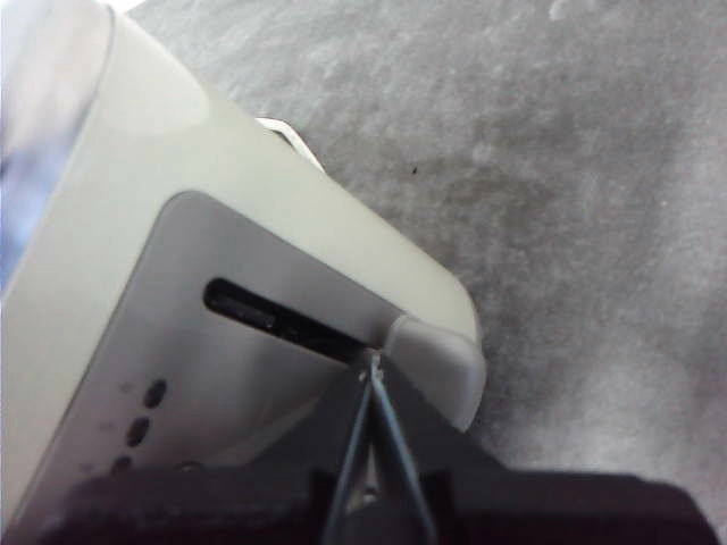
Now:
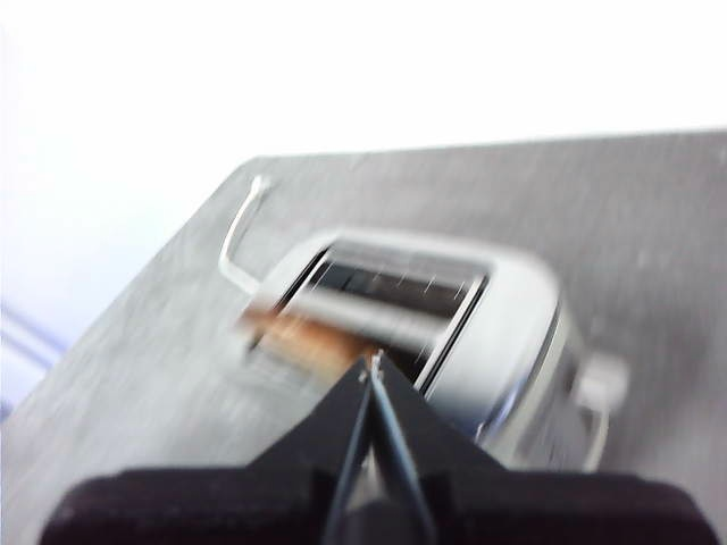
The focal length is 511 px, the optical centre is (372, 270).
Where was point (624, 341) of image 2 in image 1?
[512, 156]
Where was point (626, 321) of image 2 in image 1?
[516, 119]
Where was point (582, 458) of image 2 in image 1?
hidden
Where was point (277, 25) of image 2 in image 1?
out of view
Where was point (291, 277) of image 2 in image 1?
out of view
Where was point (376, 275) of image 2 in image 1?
out of view
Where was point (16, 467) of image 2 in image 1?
out of view
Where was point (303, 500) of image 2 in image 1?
on the gripper
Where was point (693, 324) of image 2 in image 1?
[632, 92]
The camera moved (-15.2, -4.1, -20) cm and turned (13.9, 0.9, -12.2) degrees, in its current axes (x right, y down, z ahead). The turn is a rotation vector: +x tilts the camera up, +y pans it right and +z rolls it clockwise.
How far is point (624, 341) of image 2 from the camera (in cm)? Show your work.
Match in image 1: (512, 156)
Lens distortion: small
Without the rotation = (512, 156) rotated by (-13.9, -0.9, 12.2) degrees = (509, 312)
Disparity in x = 509 − 624 = -115 px
Pixels from centre = 509 − 372 = 137 px
Depth = (focal length × move right − pixels from centre × move ahead) / disparity = (511 × (-15.2) − 137 × (-20)) / (-115) = (-7767.2 − (-2740)) / (-115) = -5027.2 / (-115) = 43.7 cm
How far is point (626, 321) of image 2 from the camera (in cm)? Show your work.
Match in image 1: (516, 119)
Lens distortion: small
Without the rotation = (516, 119) rotated by (-13.9, -0.9, 12.2) degrees = (517, 278)
Disparity in x = 517 − 626 = -109 px
Pixels from centre = 517 − 372 = 145 px
Depth = (focal length × move right − pixels from centre × move ahead) / disparity = (511 × (-15.2) − 145 × (-20)) / (-109) = (-7767.2 − (-2900)) / (-109) = -4867.2 / (-109) = 44.7 cm
